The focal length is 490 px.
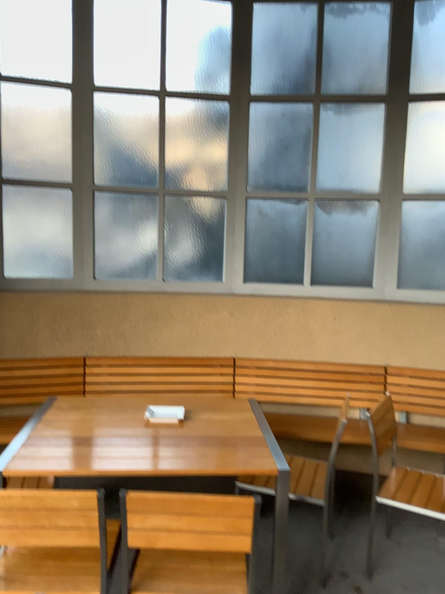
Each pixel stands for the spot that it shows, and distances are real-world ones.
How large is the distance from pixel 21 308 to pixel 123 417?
4.69 feet

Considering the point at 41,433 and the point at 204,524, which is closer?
the point at 204,524

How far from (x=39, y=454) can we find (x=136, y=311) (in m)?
1.72

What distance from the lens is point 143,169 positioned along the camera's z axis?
3.65 meters

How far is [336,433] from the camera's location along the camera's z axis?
2324mm

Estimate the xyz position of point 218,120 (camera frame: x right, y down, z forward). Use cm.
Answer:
(-3, -126, 365)

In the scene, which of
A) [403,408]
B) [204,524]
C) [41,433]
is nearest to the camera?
[204,524]

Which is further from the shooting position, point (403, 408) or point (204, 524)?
point (403, 408)

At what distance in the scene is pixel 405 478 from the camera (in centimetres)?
248

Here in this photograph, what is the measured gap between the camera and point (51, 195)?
357cm

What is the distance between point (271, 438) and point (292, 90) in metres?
2.57

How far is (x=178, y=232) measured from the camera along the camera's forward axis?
12.3 feet

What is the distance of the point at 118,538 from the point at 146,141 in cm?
268

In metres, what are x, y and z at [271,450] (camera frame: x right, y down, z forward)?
(0.22, 0.70, 2.15)

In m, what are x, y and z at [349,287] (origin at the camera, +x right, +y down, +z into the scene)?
(0.97, -0.02, 3.70)

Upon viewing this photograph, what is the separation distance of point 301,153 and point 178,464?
254cm

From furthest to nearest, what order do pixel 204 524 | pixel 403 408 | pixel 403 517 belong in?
pixel 403 408 > pixel 403 517 > pixel 204 524

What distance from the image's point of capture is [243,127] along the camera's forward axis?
3.64 m

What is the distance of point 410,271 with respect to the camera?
3656mm

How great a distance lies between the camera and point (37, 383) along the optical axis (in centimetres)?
341

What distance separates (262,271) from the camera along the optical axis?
379 centimetres

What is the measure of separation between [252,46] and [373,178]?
4.34ft
